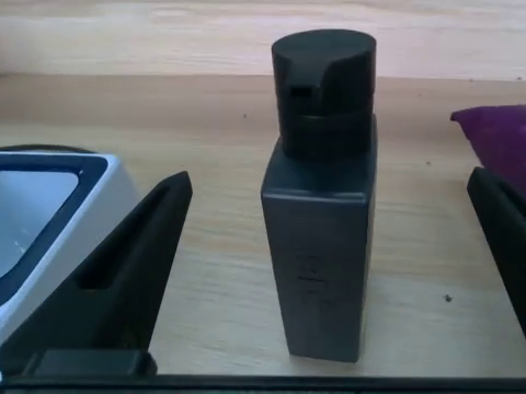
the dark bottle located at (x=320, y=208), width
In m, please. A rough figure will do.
0.03 meters
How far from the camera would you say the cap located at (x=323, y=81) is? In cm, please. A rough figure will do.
9 centimeters
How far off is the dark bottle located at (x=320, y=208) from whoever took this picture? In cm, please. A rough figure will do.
10 centimeters
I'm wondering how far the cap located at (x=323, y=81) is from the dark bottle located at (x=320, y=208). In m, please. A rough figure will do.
0.03 meters
